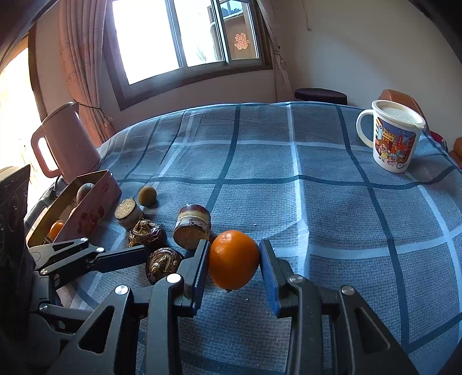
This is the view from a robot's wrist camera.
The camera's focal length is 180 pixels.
The physical width of the orange at 234,254 comes out to 3.2 cm.
Between the box at 89,214 and the orange at 234,254, the one that lies farther from the camera is the box.
